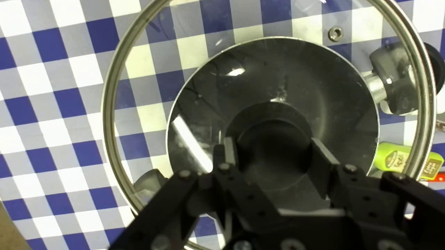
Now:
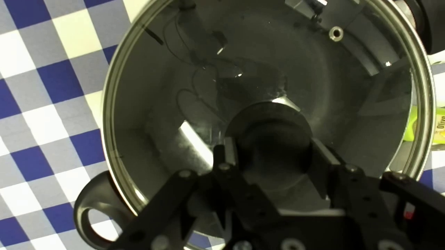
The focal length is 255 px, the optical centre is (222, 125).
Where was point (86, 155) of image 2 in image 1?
[129, 151]
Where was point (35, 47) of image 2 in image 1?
[106, 67]
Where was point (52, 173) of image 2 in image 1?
[101, 162]
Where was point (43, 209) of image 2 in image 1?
[89, 190]
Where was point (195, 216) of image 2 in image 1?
on the gripper
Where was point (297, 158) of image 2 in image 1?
moved
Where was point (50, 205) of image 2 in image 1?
[94, 187]
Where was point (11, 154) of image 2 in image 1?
[73, 144]
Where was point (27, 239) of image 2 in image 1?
[72, 211]
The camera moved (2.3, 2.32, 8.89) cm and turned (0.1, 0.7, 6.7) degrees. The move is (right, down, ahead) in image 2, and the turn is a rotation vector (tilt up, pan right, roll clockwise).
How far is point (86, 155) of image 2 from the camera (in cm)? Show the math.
Same point in image 1: (129, 151)
Lens distortion: small
Corrected for the turn = (129, 151) rotated by (-0.1, -0.7, -6.7) degrees = (129, 162)
Parallax in x = 129 - 86 = 43 px
Pixels from centre = 129 - 222 = -93 px
Depth = (focal length * move right - pixels from centre * move ahead) / parallax = (255 * 2.3 - (-93) * 8.89) / 43 = (586.5 - (-826.77)) / 43 = 1413.27 / 43 = 32.9 cm
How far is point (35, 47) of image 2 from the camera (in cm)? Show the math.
Same point in image 1: (106, 67)
Lens distortion: small
Corrected for the turn = (106, 67) rotated by (-0.1, -0.7, -6.7) degrees = (96, 81)
Parallax in x = 96 - 35 = 61 px
Pixels from centre = 96 - 222 = -126 px
Depth = (focal length * move right - pixels from centre * move ahead) / parallax = (255 * 2.3 - (-126) * 8.89) / 61 = (586.5 - (-1120.14)) / 61 = 1706.64 / 61 = 28.0 cm
